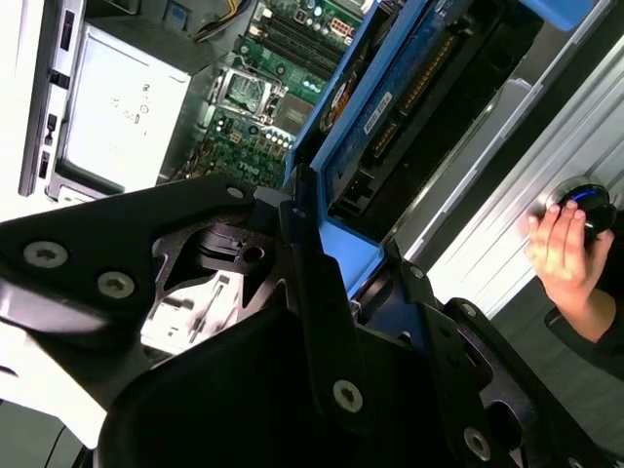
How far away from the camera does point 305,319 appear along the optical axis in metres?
0.077

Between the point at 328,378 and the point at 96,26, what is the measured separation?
315 millimetres

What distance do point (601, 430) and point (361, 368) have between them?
266.6cm

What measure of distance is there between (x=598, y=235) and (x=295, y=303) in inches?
21.07

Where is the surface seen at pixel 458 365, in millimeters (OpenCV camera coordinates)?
(34, 30, 87)

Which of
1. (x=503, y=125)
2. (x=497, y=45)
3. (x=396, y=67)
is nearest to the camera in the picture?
(x=497, y=45)

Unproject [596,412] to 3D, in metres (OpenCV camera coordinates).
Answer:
(1.450, 0.919, 1.939)

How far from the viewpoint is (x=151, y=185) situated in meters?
0.339

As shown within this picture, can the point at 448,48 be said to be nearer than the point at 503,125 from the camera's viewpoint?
Yes

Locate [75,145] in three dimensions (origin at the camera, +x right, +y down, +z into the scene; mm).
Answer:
(-196, -72, 319)

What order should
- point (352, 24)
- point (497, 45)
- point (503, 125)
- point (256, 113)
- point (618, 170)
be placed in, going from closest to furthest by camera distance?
point (497, 45) < point (503, 125) < point (352, 24) < point (256, 113) < point (618, 170)

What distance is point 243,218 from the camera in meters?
0.108

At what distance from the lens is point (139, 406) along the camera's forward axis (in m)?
0.057

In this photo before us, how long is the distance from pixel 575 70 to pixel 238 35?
0.316 meters

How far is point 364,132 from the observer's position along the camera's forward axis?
0.453 feet

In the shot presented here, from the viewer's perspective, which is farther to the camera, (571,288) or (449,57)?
(571,288)

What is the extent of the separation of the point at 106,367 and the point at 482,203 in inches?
12.67

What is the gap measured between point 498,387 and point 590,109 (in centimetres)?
49.6

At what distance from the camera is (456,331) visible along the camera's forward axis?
9.9 cm

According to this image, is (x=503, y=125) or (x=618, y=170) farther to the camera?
(x=618, y=170)

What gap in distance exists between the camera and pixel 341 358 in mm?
73

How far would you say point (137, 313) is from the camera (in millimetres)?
66

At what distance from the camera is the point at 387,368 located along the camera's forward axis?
0.276ft
